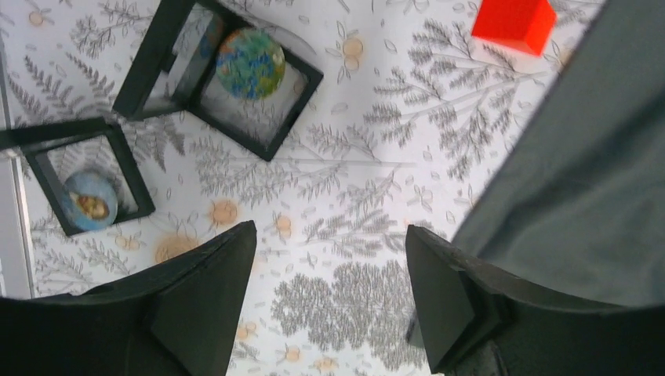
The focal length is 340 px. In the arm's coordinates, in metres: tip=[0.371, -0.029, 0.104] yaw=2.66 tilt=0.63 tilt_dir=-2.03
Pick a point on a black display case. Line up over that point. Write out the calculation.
Black display case: at (172, 84)
Where the gripper would land: (333, 185)
Gap right in the image ~ -0.100 m
Gap up in the image ~ 0.068 m
Image right, in the arm's axes = (cos(yaw), sin(yaw)) = (cos(2.66), sin(2.66)) = (-0.886, 0.463)
Image up, in the arm's axes = (-sin(yaw), cos(yaw)) = (-0.463, -0.886)
Move = gap right * image right + gap up * image up = -0.100 * (-0.886, 0.463) + 0.068 * (-0.463, -0.886) = (0.057, -0.107) m
Target = tip + move = (0.371, -0.029) + (0.057, -0.107) = (0.428, -0.136) m
Length of the move = sqrt(0.057**2 + (-0.107)**2) = 0.121 m
Lined up before the move (within 0.02 m)? 0.121 >= 0.02, so no
